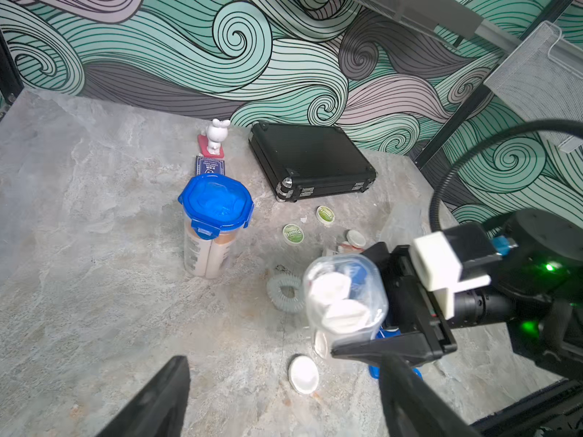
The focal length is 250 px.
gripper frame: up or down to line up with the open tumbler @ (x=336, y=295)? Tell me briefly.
Go down.

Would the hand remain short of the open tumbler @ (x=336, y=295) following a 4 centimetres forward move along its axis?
Yes.

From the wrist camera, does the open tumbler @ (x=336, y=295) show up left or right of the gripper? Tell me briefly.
For the open tumbler @ (x=336, y=295), it's right.

